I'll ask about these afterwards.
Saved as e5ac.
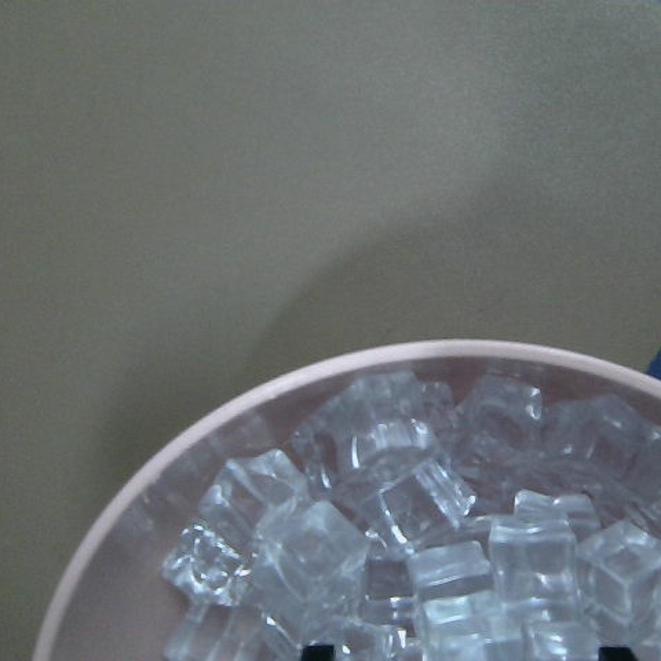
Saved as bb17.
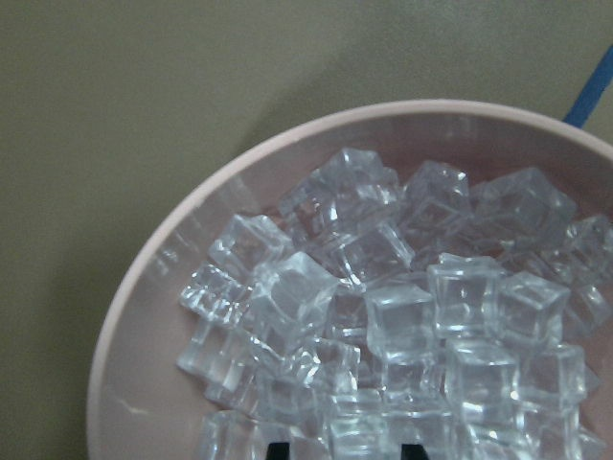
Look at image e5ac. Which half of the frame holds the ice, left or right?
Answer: right
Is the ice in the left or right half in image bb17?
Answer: right
